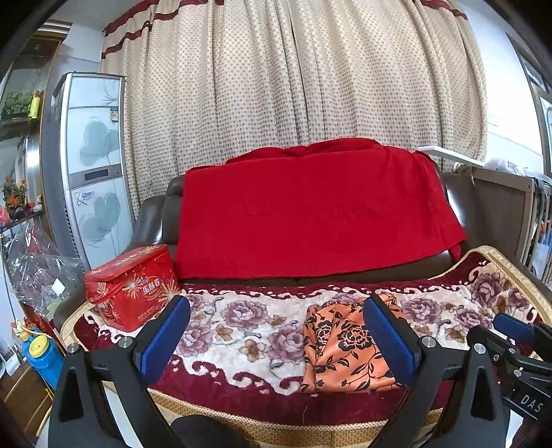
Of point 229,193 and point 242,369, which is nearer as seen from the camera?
point 242,369

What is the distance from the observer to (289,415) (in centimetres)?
28.1

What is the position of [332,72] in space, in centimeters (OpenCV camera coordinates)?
(29.1, -82.3, 79.4)

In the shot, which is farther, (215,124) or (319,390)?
(215,124)

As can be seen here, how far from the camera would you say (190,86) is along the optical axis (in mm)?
867

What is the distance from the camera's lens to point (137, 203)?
1.194m

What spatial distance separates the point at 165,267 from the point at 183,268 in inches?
5.87

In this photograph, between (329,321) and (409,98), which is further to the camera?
(409,98)

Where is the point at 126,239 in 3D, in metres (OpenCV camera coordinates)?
(-0.953, 0.014, 1.133)

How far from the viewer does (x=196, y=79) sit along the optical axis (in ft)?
2.779

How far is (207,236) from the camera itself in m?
0.852

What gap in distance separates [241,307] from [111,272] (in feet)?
1.364

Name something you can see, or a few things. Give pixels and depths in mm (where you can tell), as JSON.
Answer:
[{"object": "red blanket", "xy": [310, 206], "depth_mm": 792}, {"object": "blue bottle", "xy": [40, 355]}, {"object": "tall cabinet", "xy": [97, 171], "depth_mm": 889}, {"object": "flowered sofa cover", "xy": [241, 319], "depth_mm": 557}, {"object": "red tin box", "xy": [134, 286], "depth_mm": 541}]

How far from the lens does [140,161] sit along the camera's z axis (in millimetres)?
1116

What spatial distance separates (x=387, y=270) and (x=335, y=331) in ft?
1.310

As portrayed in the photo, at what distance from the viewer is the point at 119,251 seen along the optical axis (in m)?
1.075

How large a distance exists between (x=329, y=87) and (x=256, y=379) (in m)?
1.171

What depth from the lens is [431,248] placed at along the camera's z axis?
63.7 cm
